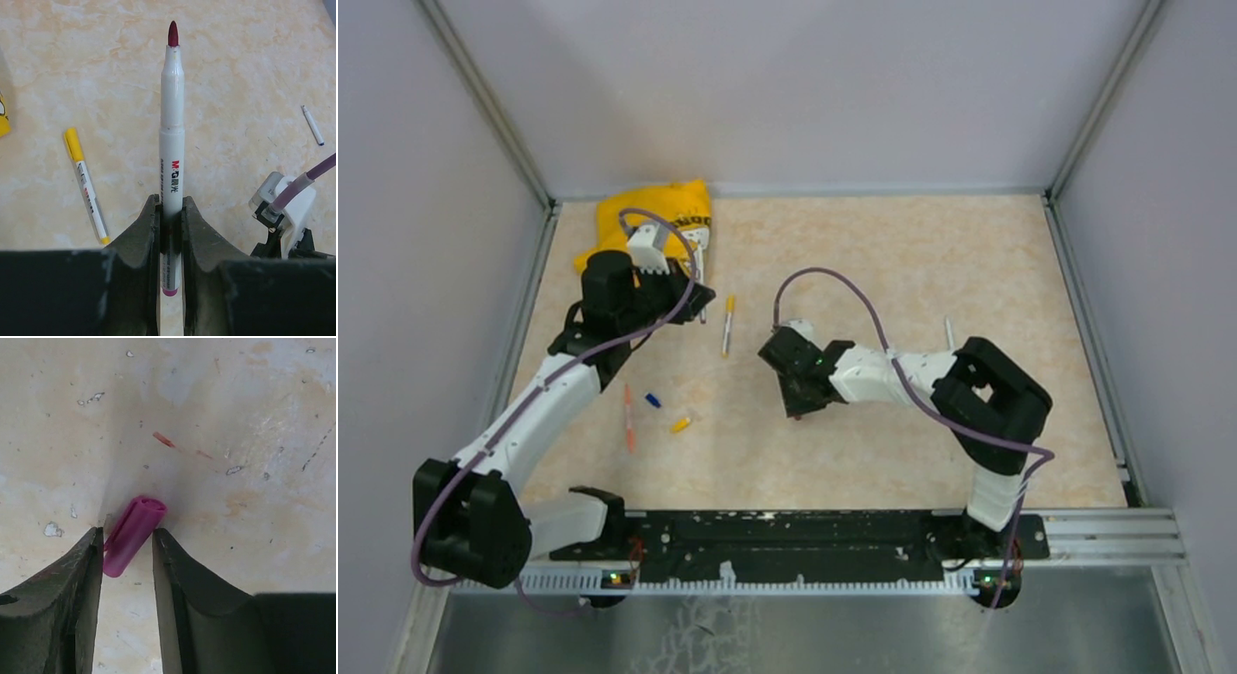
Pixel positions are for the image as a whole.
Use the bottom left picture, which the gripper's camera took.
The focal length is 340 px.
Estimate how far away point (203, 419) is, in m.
0.128
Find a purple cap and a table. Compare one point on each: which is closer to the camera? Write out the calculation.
Purple cap: at (133, 529), depth ≈ 14.3 cm
Table: at (250, 382), depth ≈ 12.0 cm
Depths: 12.0 < 14.3
Closer: table
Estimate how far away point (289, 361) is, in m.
0.116
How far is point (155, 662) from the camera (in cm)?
18.6
